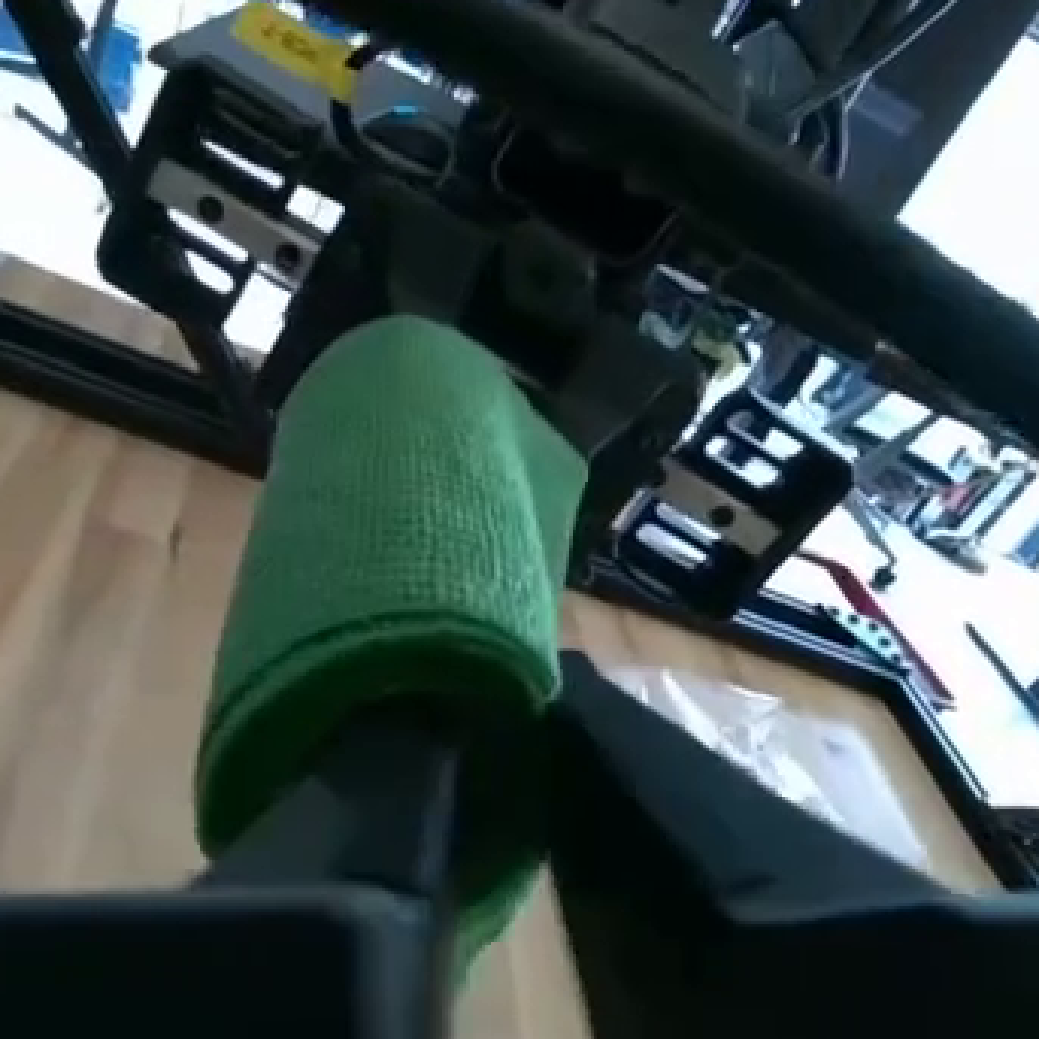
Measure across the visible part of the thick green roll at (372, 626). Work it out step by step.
True size ≈ 3.3 cm
Edge pixels: (235, 599), (556, 663)
Size in pixels = √((556 - 235)² + (663 - 599)²) = 327 px
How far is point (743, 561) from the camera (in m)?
0.245
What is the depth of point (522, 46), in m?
0.072
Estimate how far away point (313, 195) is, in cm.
21.6
